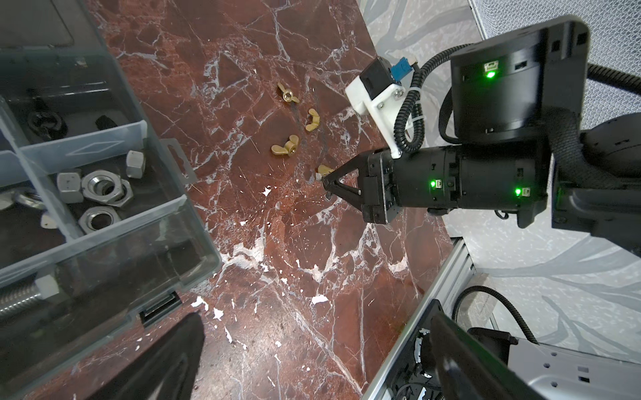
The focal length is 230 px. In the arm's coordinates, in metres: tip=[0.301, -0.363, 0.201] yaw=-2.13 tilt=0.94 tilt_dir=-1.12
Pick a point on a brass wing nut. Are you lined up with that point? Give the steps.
Brass wing nut: pixel (288, 149)
Where the gripper would land if lowered straight down: (213, 294)
Gap right in the image: about 0.073 m
Gap up in the image: about 0.174 m
Image right, in the arm's axes = (cos(yaw), sin(yaw)) = (cos(-2.13), sin(-2.13)) = (-0.531, -0.848)
Image up, in the arm's axes = (-sin(yaw), cos(yaw)) = (0.848, -0.531)
Move = gap right * image right + gap up * image up = 0.073 * (-0.531, -0.848) + 0.174 * (0.848, -0.531) = (0.109, -0.154) m
Target = tip + move = (0.301, -0.363) + (0.109, -0.154) = (0.410, -0.517) m
Distance to move = sqrt(0.109^2 + (-0.154)^2) = 0.189 m
Lined up (within 0.02 m)? 0.189 >= 0.02, so no
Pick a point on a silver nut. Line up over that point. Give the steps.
Silver nut: pixel (101, 184)
Where the gripper would land if lowered straight down: (213, 294)
Gap right in the image: about -0.103 m
Gap up in the image: about 0.090 m
Image right, in the arm's axes = (cos(yaw), sin(yaw)) = (cos(-2.13), sin(-2.13)) = (-0.531, -0.848)
Image up, in the arm's axes = (-sin(yaw), cos(yaw)) = (0.848, -0.531)
Move = gap right * image right + gap up * image up = -0.103 * (-0.531, -0.848) + 0.090 * (0.848, -0.531) = (0.131, 0.040) m
Target = tip + move = (0.301, -0.363) + (0.131, 0.040) = (0.432, -0.323) m
Distance to move = sqrt(0.131^2 + 0.040^2) = 0.137 m
Lined up before the move (within 0.02 m)? 0.137 >= 0.02, so no
